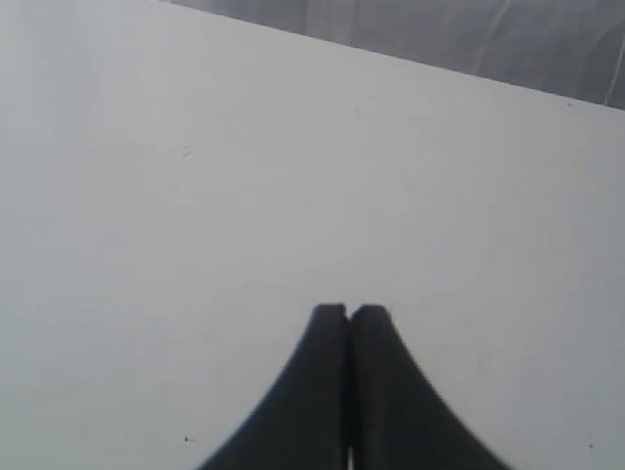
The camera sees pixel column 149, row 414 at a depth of 32.1 cm.
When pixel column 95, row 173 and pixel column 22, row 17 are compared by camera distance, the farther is pixel column 22, row 17.
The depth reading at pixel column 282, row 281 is 40.0 cm.
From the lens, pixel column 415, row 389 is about 8.9 cm away.
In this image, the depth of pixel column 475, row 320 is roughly 38.8 cm.
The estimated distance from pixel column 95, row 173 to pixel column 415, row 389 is 42.1 cm.
